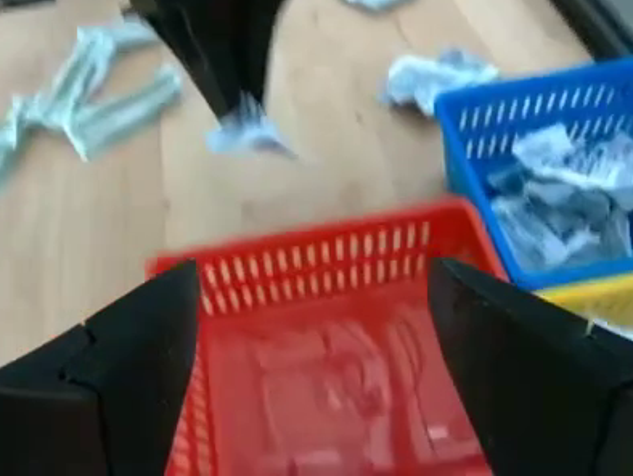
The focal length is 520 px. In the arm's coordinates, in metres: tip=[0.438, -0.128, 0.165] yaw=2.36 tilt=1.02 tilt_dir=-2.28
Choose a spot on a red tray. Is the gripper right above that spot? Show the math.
Red tray: pixel (322, 398)
Where the gripper would land: (324, 447)
Offset right in the image ~ 0.001 m
Offset up in the image ~ 0.022 m
Image right, in the arm's axes = (cos(yaw), sin(yaw)) = (cos(2.36), sin(2.36)) = (-0.710, 0.704)
Image up, in the arm's axes = (-sin(yaw), cos(yaw)) = (-0.704, -0.710)
Move = offset right * image right + offset up * image up = 0.001 * (-0.710, 0.704) + 0.022 * (-0.704, -0.710) = (-0.016, -0.015) m
Goal = tip + move = (0.438, -0.128) + (-0.016, -0.015) = (0.422, -0.143) m
Length of the move = sqrt((-0.016)**2 + (-0.015)**2) = 0.022 m
Lined up (within 0.02 m)? 0.022 >= 0.02, so no
